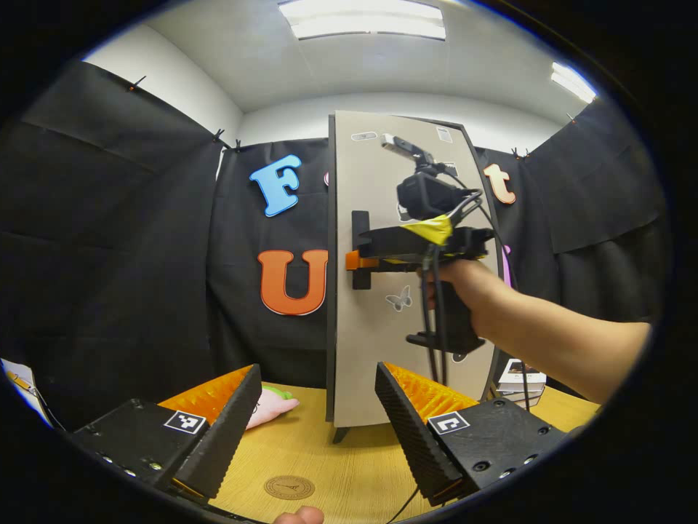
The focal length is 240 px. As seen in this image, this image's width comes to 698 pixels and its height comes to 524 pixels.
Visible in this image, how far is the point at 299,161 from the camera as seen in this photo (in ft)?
3.472

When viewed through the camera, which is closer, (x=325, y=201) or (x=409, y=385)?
(x=409, y=385)

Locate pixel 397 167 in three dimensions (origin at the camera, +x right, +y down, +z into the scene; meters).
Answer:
(0.117, -0.249, 0.497)

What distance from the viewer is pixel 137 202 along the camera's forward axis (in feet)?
1.772

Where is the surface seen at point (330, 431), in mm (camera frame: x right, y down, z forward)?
(-35, 521, 471)

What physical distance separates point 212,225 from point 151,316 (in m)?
0.533

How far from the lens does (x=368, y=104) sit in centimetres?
152.9

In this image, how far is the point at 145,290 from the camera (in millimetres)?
571

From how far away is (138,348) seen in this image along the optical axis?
0.501 metres

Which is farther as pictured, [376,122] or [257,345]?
[257,345]

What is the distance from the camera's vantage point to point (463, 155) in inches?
20.52

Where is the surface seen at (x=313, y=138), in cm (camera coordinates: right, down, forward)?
(-18.0, -76.3, 109.5)

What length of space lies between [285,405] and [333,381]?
0.246 metres

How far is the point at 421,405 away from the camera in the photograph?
0.091m

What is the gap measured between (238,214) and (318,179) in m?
0.423

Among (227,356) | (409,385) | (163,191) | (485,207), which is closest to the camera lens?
(409,385)

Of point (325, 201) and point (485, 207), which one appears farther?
point (325, 201)

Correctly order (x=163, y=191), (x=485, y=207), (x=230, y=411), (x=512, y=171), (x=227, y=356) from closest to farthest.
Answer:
1. (x=230, y=411)
2. (x=485, y=207)
3. (x=163, y=191)
4. (x=227, y=356)
5. (x=512, y=171)

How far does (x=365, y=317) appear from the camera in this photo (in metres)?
0.439

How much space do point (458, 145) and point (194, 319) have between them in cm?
113.9

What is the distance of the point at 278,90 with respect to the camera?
1481 millimetres

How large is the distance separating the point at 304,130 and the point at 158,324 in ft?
5.678

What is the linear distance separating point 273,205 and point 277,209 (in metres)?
0.033
